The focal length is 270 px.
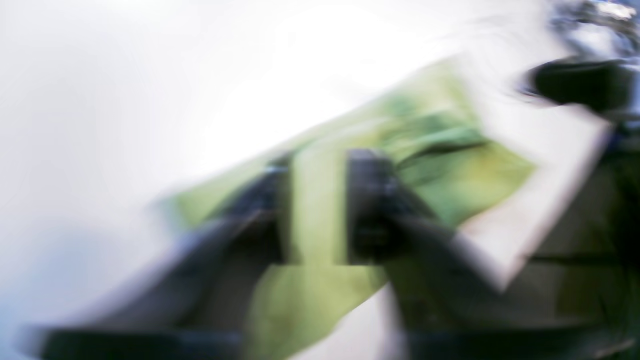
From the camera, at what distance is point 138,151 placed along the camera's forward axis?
215 mm

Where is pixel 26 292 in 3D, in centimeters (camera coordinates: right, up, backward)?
(-19.4, -7.1, -17.1)

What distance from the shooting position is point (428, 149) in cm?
32.2

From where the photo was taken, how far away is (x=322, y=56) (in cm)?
29.8

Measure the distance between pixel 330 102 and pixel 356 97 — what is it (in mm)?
33

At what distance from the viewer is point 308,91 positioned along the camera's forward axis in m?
0.285

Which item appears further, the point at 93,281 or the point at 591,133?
the point at 591,133

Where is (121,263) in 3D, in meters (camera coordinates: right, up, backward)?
(-0.145, -0.058, -0.192)

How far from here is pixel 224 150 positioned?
0.792 feet

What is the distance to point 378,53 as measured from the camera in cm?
32.3

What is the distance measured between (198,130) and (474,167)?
321 millimetres

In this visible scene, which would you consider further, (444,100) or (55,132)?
(444,100)

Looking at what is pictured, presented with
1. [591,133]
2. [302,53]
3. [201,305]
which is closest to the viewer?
[201,305]

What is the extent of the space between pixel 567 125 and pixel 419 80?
350 millimetres

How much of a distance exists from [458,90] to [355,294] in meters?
0.295

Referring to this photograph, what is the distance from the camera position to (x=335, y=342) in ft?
0.769

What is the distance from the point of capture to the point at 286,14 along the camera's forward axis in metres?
0.295

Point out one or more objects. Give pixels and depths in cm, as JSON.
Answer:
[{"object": "t-shirt", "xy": [440, 165], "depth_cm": 32.4}]
